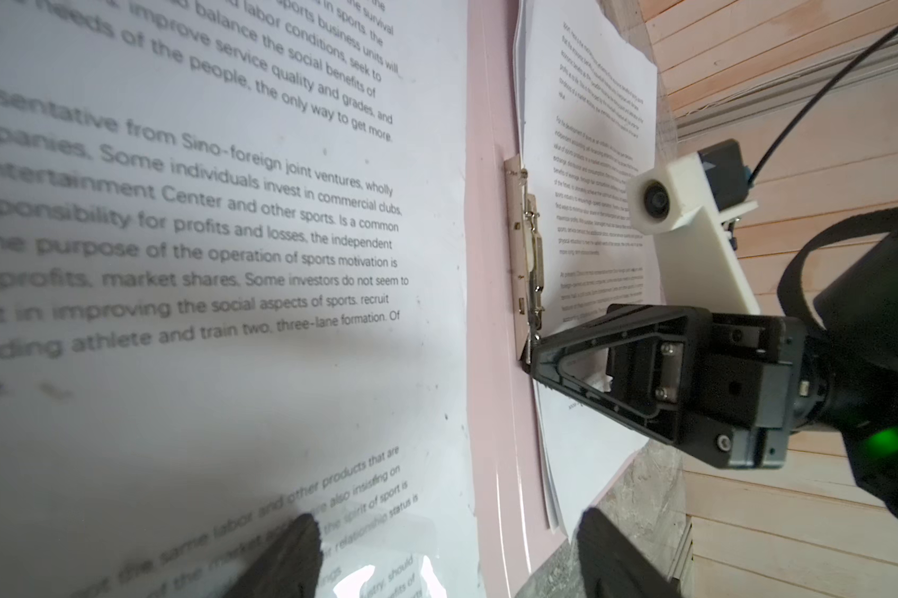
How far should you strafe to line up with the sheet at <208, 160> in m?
0.054 left
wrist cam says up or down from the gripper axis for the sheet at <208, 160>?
up
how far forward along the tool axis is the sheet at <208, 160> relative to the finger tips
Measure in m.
0.028
